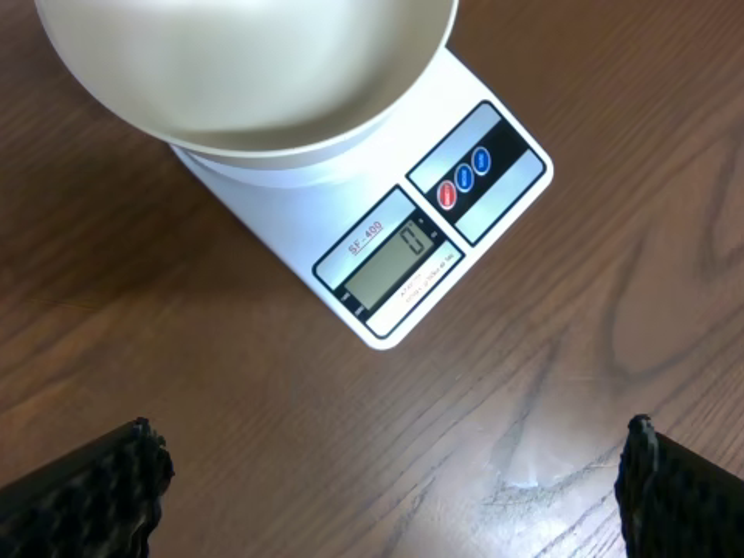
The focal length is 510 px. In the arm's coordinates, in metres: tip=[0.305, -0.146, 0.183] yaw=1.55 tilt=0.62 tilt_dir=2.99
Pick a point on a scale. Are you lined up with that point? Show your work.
Scale: pixel (382, 219)
Going straight down, the gripper lands at: (362, 393)
Error right in the picture ≈ 0.007 m
Error up in the picture ≈ 0.094 m
Picture right, in the arm's axes = (cos(yaw), sin(yaw)) = (cos(1.55), sin(1.55)) = (0.021, 1.000)
Picture up, in the arm's axes = (-sin(yaw), cos(yaw)) = (-1.000, 0.021)
Move = error right × picture right + error up × picture up = 0.007 × (0.021, 1.000) + 0.094 × (-1.000, 0.021) = (-0.094, 0.009) m
Target = tip + move = (0.305, -0.146) + (-0.094, 0.009) = (0.211, -0.137) m
Length of the move = √((-0.094)² + 0.009²) = 0.094 m
Lined up (within 0.02 m)? 0.094 ≥ 0.02, so no
